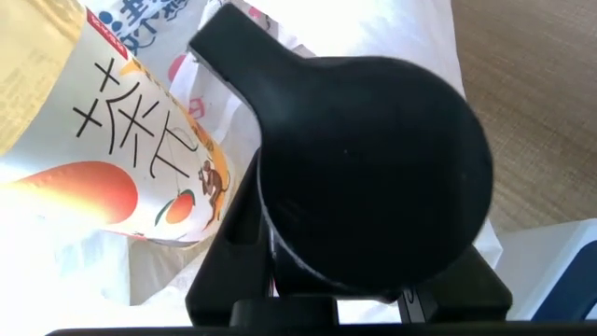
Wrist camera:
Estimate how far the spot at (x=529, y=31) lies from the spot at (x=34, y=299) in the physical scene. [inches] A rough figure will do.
~14 in

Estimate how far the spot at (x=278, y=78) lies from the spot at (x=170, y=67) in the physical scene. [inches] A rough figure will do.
~8 in

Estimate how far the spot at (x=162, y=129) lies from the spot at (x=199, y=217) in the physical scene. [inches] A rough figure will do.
~2 in

